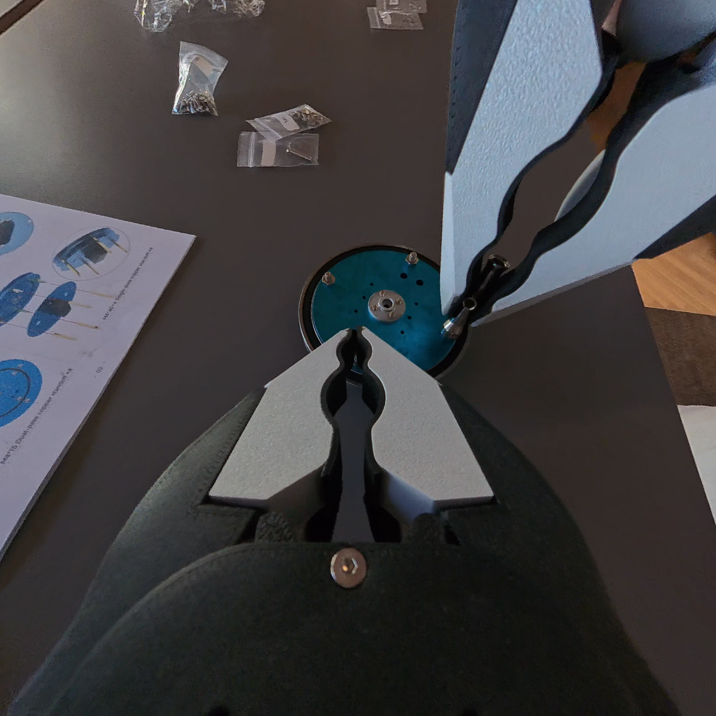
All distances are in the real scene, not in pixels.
Operator: Pixel <310, 371> to pixel <28, 77>, how far? Tell me briefly.
Robot: distance from pixel <310, 371> to pixel <28, 77> is roughly 41.7 centimeters
Operator: How far off is pixel <91, 138> from whoever took this picture? Tell me briefly.
Robot: By my estimate, pixel <91, 138> is 24.3 centimeters from the camera.
Operator: what depth is pixel <310, 371> at
Answer in a sentence.
Robot: Seen from the camera, pixel <310, 371> lies at a depth of 10.3 centimeters.
Operator: How far are pixel <91, 138> and pixel <502, 695> from each other? Answer in a sentence.
Robot: The actual distance between pixel <91, 138> and pixel <502, 695> is close to 38.2 centimeters.
Operator: Where along the depth axis is pixel <619, 0>, counting from the camera? Tell me briefly.
Robot: The camera sees pixel <619, 0> at a depth of 7.4 centimeters.
Operator: How much farther away does pixel <28, 77> sit than pixel <313, 592>? Tell me briefly.
Robot: Relative to pixel <313, 592>, pixel <28, 77> is further back by 22.4 centimeters.
Operator: How much is the distance from pixel <15, 344> to pixel <619, 0>? Answer in a sentence.
Robot: The vector from pixel <15, 344> to pixel <619, 0> has a length of 28.7 centimeters.
Operator: Compute the depth of pixel <15, 344> in camera coordinates. Tell me briefly.
Robot: Looking through the camera, pixel <15, 344> is about 17.0 centimeters away.
